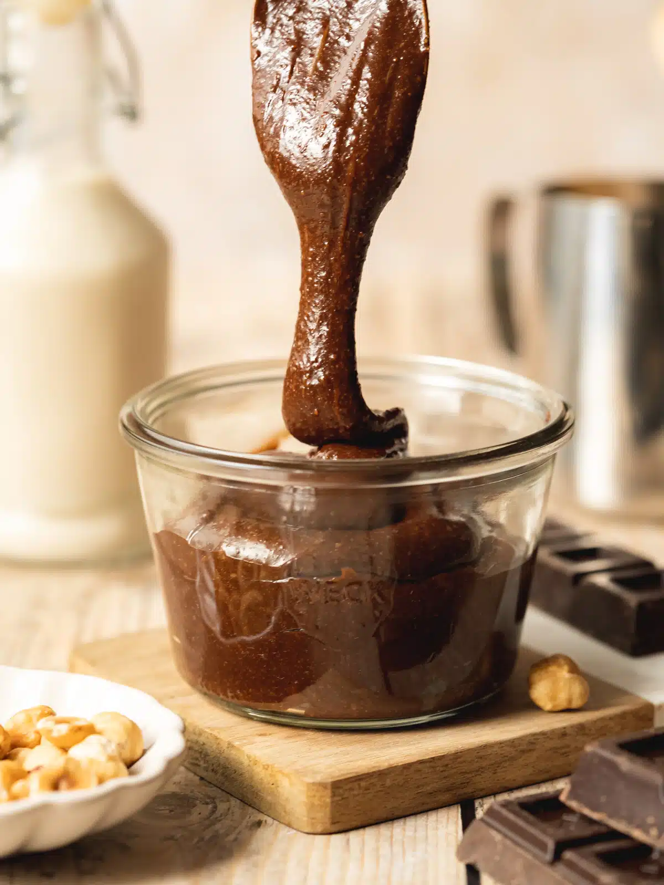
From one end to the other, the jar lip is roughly 109 mm.
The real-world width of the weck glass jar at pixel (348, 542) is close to 89 mm.
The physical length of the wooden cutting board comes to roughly 134 mm.
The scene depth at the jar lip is 448 mm.
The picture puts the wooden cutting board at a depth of 451 mm.
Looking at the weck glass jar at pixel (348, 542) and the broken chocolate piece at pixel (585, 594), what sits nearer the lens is the weck glass jar.
